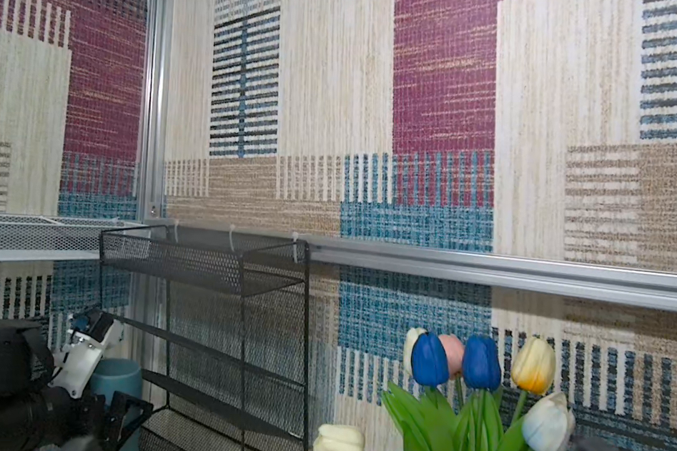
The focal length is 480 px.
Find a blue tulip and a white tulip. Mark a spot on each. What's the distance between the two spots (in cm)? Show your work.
Blue tulip: pixel (480, 355), depth: about 44.3 cm
White tulip: pixel (546, 427), depth: about 36.4 cm
Gap in the image plane: about 3.8 cm
Depth gap = 44.3 - 36.4 = 7.9 cm
Straight-line distance = sqrt(gap in the image plane^2 + depth gap^2) = sqrt(3.8^2 + 7.9^2) = 8.8 cm
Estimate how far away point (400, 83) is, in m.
0.623
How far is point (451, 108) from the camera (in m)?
0.585
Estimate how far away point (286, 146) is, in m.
0.736
